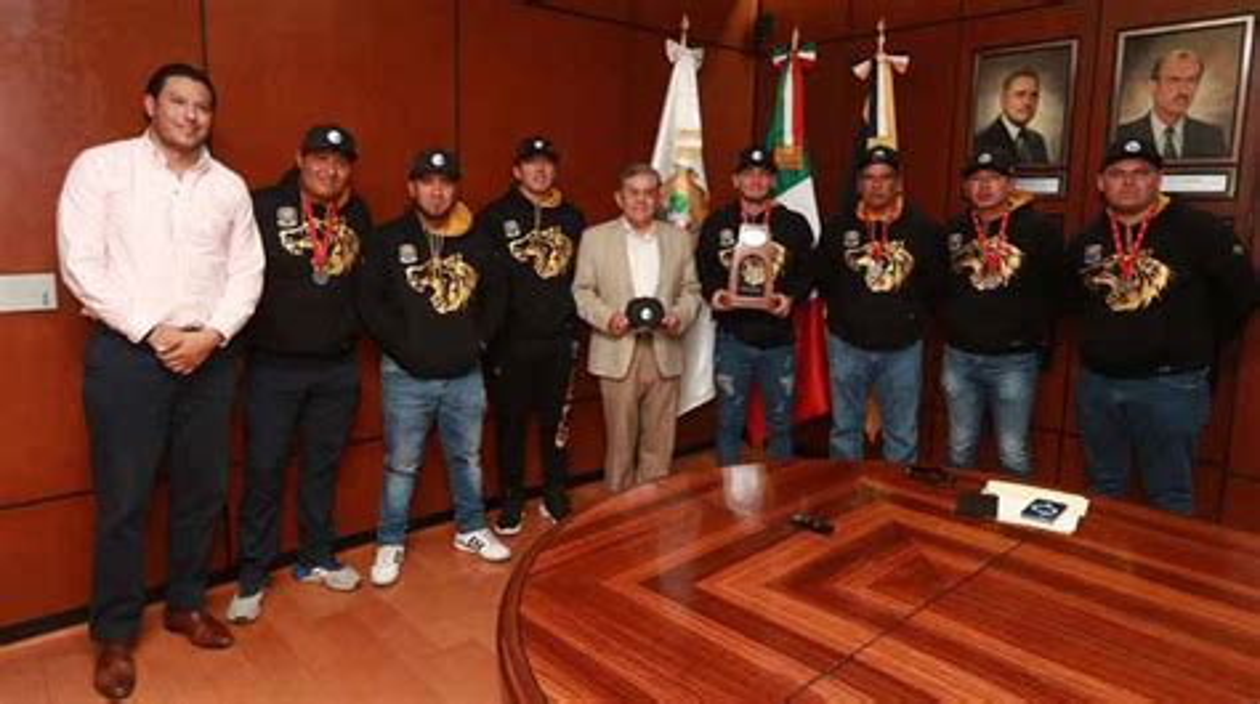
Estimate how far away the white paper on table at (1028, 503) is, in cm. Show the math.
Edge pixels: (981, 491), (1087, 510)
Actual size ≈ 24.9 cm
Size in the image = √((1087 − 981)² + (510 − 491)²) = 108 px
Focal length ≈ 840 px
Distance from the camera = focal length × actual size ÷ size in the image = 840 × 24.9 ÷ 108 = 193.7 cm
